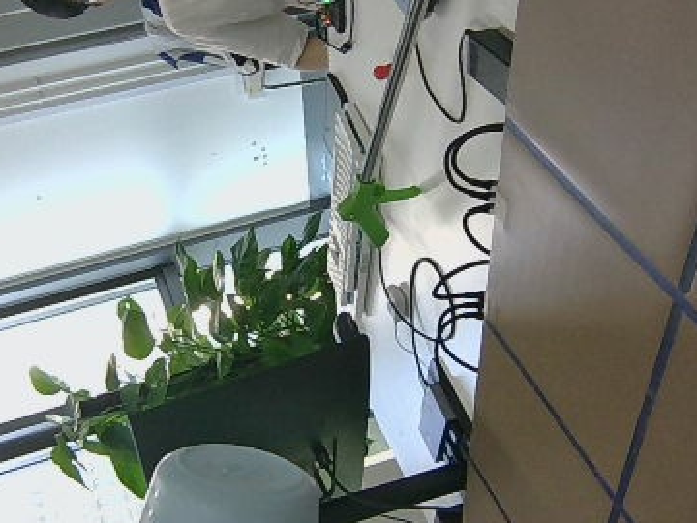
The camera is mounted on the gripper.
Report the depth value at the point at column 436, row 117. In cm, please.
about 111.6 centimetres

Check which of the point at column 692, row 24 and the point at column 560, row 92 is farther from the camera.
the point at column 560, row 92

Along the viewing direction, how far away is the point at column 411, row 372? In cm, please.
about 148.0 centimetres

